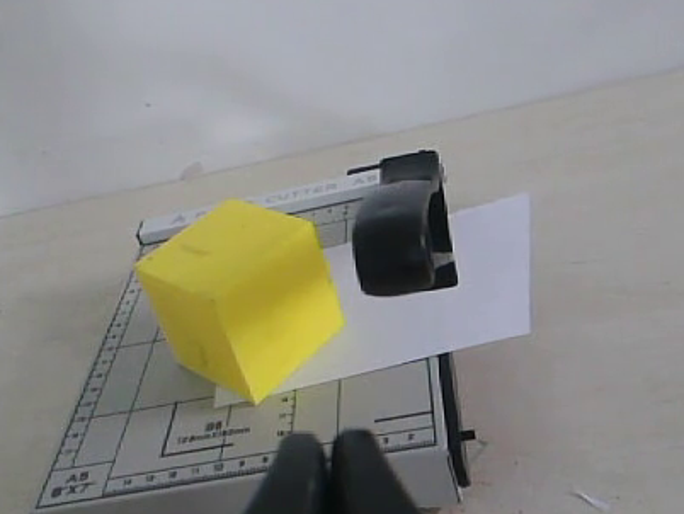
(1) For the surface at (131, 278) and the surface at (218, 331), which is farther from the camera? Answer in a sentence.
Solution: My answer is the surface at (131, 278).
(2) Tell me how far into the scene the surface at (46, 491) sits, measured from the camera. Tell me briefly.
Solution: Looks like 36 cm.
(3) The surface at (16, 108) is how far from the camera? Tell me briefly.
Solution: Somewhere near 65 cm.
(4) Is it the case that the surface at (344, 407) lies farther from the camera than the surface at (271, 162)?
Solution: no
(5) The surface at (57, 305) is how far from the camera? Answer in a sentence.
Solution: Its depth is about 57 cm.
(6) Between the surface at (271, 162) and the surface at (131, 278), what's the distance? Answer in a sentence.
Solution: They're about 20 cm apart.
